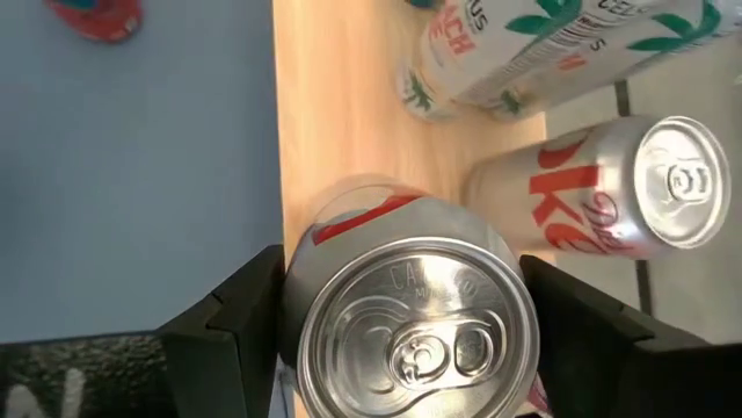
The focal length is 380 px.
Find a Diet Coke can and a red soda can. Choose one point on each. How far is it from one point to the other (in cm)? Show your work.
Diet Coke can: pixel (615, 191), depth ≈ 14.8 cm
Red soda can: pixel (104, 19), depth ≈ 29.0 cm
Difference in the image plane ≈ 33.8 cm
Depth difference = 29.0 − 14.8 = 14.2 cm
Total distance = √(difference in the image plane² + depth difference²) = √(33.8² + 14.2²) = 36.7 cm
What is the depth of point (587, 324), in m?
0.077
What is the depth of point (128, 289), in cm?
31.8
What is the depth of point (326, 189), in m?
0.231
